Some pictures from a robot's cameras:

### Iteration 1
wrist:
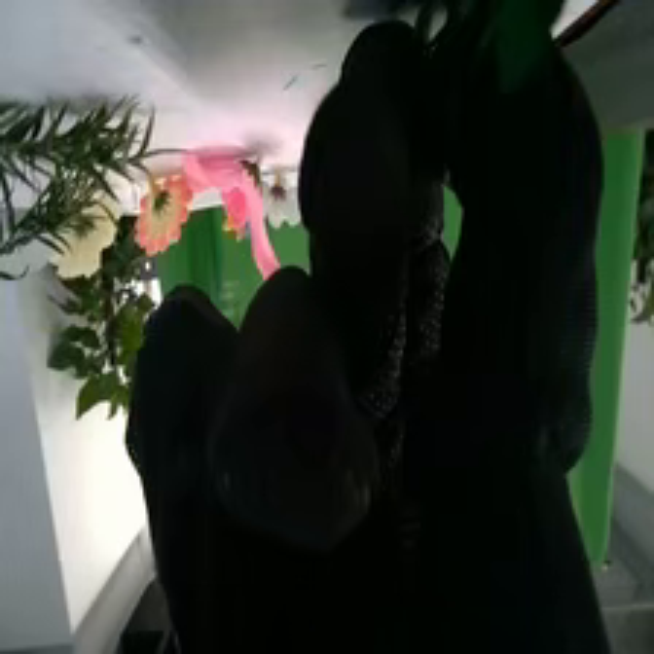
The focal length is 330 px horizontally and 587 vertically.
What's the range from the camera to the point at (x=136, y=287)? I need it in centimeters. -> 272 cm
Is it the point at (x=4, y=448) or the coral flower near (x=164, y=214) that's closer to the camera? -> The coral flower near (x=164, y=214)
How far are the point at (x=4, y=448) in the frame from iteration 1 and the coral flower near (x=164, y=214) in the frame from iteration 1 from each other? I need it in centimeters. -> 292 cm
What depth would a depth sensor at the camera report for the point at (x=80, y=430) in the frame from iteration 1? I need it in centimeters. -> 253 cm

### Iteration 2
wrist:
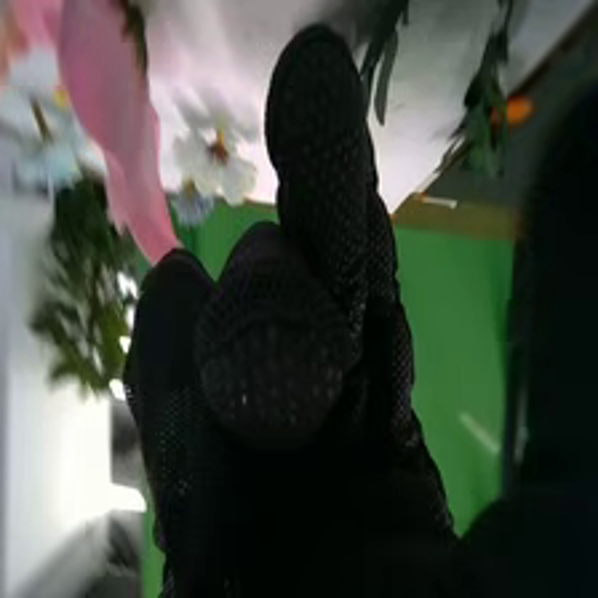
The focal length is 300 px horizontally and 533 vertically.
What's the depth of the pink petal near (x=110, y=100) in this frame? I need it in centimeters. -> 8 cm
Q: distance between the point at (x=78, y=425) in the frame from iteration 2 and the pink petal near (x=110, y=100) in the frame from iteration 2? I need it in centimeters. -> 331 cm

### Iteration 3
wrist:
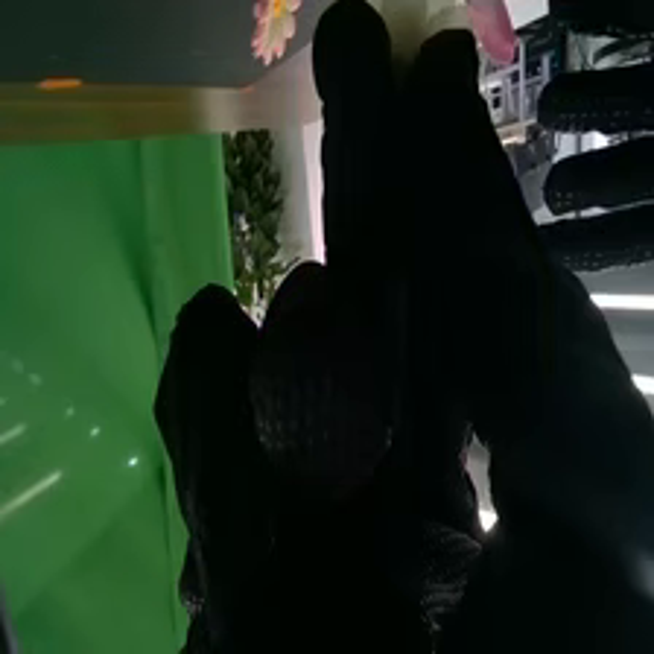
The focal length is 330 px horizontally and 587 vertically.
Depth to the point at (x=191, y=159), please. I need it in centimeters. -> 133 cm
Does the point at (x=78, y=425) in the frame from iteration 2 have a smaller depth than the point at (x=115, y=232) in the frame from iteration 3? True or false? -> False
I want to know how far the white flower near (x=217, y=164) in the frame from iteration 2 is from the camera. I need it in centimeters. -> 16 cm
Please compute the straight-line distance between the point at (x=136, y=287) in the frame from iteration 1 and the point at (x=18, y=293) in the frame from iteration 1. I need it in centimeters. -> 72 cm
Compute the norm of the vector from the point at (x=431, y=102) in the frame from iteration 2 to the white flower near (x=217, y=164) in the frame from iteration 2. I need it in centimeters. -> 11 cm
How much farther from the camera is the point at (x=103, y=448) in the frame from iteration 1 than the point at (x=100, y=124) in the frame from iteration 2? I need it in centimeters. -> 267 cm
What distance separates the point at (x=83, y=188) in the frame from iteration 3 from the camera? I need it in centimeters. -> 106 cm
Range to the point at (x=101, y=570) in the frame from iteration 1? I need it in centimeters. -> 264 cm
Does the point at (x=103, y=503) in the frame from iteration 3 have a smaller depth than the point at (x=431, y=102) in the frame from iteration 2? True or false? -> False
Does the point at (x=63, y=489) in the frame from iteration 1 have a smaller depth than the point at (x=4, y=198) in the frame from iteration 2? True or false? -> False
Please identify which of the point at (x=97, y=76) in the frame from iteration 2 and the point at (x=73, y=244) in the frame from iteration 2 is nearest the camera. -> The point at (x=97, y=76) in the frame from iteration 2
